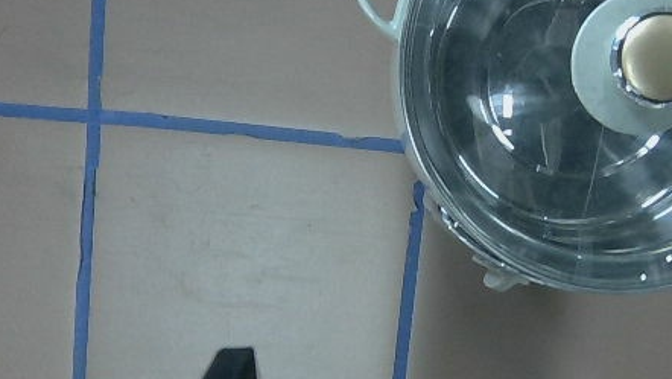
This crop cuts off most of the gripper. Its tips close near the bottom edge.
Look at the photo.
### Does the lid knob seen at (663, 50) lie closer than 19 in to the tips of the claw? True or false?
true

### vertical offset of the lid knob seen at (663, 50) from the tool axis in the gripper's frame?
up: 2.7 in

